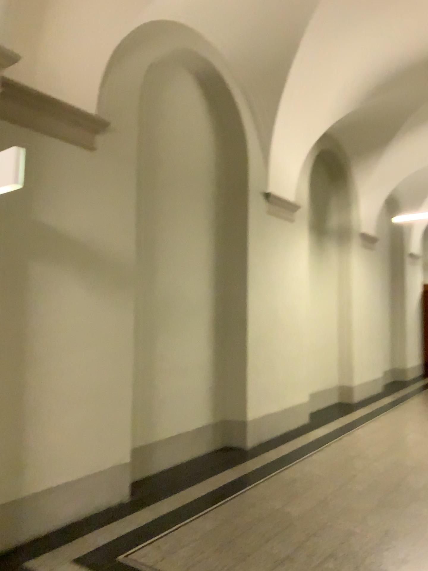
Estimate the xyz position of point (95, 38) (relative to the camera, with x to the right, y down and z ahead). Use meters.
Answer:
(-0.93, -1.92, 3.76)

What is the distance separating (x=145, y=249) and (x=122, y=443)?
179 centimetres

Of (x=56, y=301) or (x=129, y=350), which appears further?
(x=129, y=350)

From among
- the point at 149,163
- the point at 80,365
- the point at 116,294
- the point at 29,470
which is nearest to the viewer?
the point at 29,470

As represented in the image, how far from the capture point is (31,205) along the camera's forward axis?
3305mm

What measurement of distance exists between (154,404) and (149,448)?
41cm

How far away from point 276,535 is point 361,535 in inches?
23.4

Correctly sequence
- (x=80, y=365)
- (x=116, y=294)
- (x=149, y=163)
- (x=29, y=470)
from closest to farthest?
(x=29, y=470), (x=80, y=365), (x=116, y=294), (x=149, y=163)

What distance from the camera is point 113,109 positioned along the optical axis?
395 cm

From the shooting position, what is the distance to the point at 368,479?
443 cm

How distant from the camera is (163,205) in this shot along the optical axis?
15.8ft

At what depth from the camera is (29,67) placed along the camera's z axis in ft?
10.9

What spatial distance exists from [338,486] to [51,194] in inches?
135

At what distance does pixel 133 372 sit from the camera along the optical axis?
443 centimetres

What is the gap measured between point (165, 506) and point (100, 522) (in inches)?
20.3

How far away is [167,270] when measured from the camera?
485 centimetres

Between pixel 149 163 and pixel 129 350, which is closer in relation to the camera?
pixel 129 350

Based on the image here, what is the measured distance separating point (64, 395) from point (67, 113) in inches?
80.9

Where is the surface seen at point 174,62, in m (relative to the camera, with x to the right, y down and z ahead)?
(-0.42, -2.27, 4.94)

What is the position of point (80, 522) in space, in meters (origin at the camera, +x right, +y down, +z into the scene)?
(-0.98, 1.73, 3.49)

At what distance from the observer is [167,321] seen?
4840mm

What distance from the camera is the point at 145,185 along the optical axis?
185 inches
